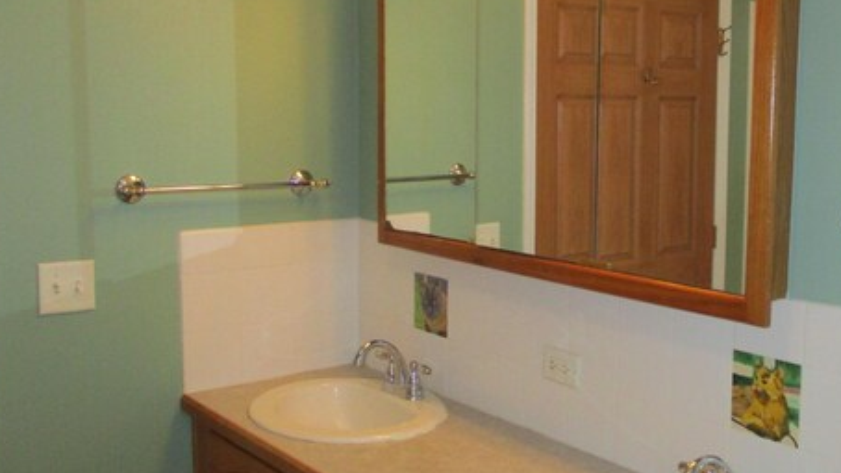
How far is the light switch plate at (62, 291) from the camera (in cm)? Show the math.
Endpoints: (37, 287), (95, 287)
Physical size ~ 12.6 cm
Size in pixels = 95 - 37 = 58 px
Focal length ~ 1000 px
Distance = focal length * physical size / size in pixels = 1000 * 12.6 / 58 = 217.2 cm
